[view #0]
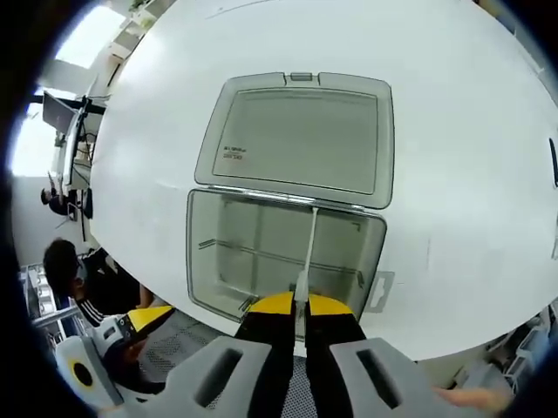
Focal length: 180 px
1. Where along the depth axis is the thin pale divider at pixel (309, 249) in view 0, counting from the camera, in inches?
6.6 in.
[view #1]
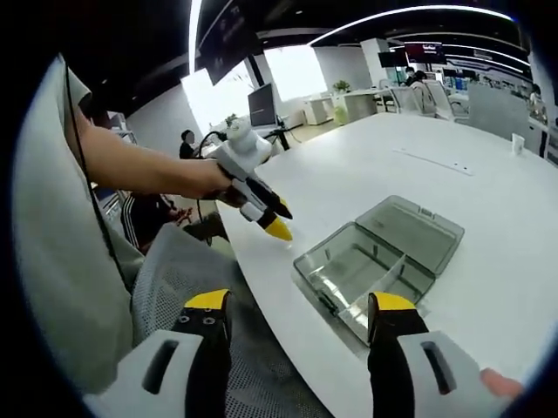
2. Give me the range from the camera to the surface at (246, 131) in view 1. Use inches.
8.9 in.
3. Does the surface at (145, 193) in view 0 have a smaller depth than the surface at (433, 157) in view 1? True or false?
True.
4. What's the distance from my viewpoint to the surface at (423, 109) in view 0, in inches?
5.4 in.
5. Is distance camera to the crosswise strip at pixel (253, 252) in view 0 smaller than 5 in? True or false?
False.
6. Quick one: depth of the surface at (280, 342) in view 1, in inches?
7.9 in.
